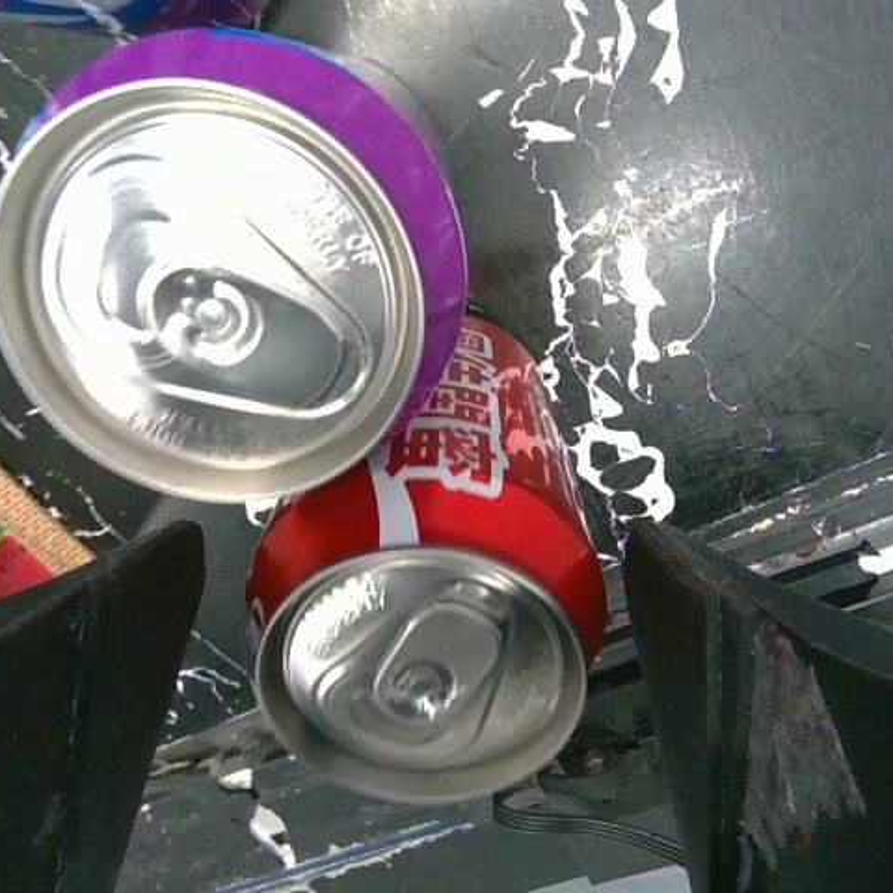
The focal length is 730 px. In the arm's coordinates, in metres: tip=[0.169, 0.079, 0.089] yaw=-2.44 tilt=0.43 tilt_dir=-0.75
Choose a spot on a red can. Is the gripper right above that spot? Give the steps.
Red can: at (425, 650)
Where the gripper would land: (415, 535)
Error right in the picture ≈ 0.005 m
Error up in the picture ≈ 0.005 m (measured parallel to the ground, though from here the point appears below the landing spot)
Picture right, in the arm's axes = (cos(yaw), sin(yaw)) = (cos(-2.44), sin(-2.44)) = (-0.764, -0.645)
Picture up, in the arm's axes = (-sin(yaw), cos(yaw)) = (0.645, -0.764)
Move = error right × picture right + error up × picture up = 0.005 × (-0.764, -0.645) + 0.005 × (0.645, -0.764) = (-0.001, -0.007) m
New position = tip + move = (0.169, 0.079) + (-0.001, -0.007) = (0.168, 0.072) m
Distance to move = √((-0.001)² + (-0.007)²) = 0.007 m
Lined up (within 0.02 m)? 0.007 < 0.02, so yes
